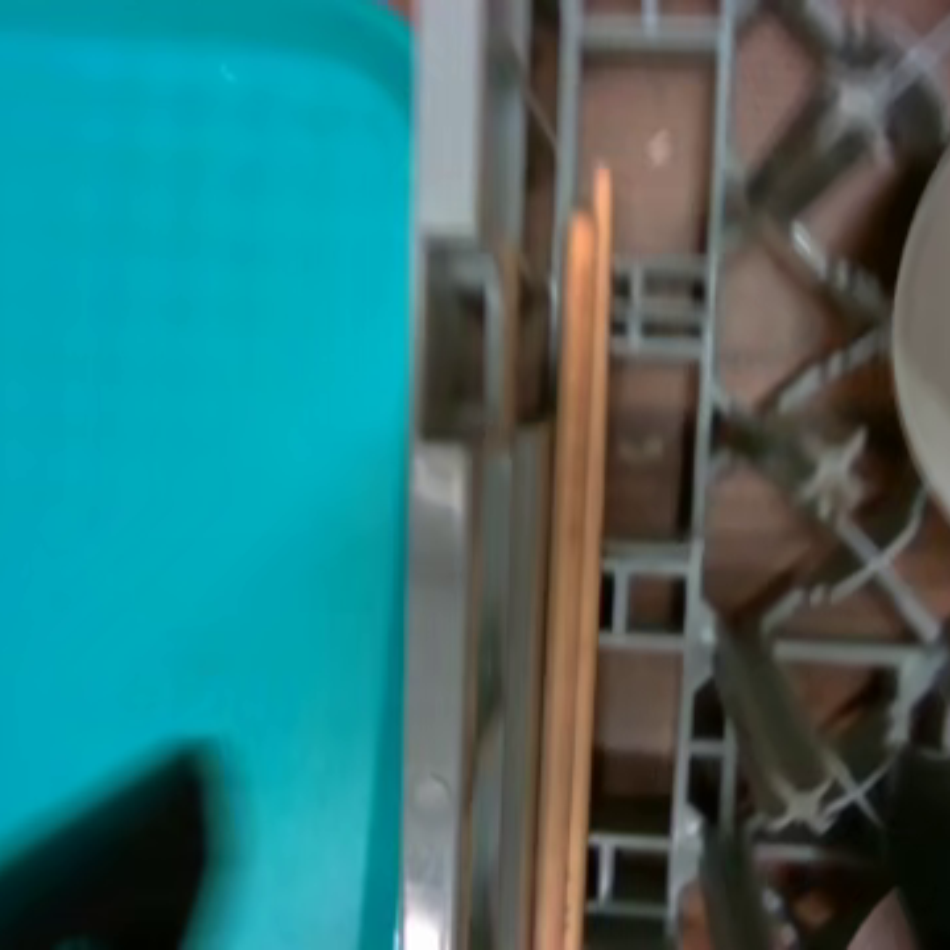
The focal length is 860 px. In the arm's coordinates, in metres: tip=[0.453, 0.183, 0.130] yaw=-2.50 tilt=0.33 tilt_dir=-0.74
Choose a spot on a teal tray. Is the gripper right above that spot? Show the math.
Teal tray: at (62, 196)
Spot straight below the gripper: (579, 576)
Error right in the image: about -0.140 m
Error up in the image: about 0.092 m
Image right, in the arm's axes = (cos(yaw), sin(yaw)) = (cos(-2.50), sin(-2.50)) = (-0.801, -0.598)
Image up, in the arm's axes = (-sin(yaw), cos(yaw)) = (0.598, -0.801)
Move = error right * image right + error up * image up = -0.140 * (-0.801, -0.598) + 0.092 * (0.598, -0.801) = (0.167, 0.010) m
Target = tip + move = (0.453, 0.183) + (0.167, 0.010) = (0.620, 0.193) m
Length of the move = sqrt(0.167^2 + 0.010^2) = 0.167 m
Lined up (within 0.02 m)? 0.167 >= 0.02, so no
